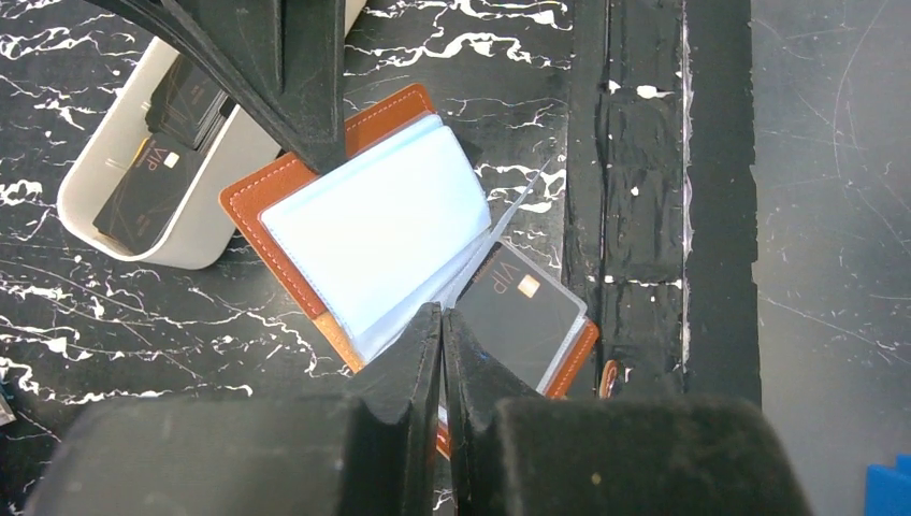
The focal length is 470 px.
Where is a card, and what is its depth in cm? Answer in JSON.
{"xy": [141, 206], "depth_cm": 35.3}
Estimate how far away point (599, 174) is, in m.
0.396
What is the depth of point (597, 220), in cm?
39.1
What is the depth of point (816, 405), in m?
0.346
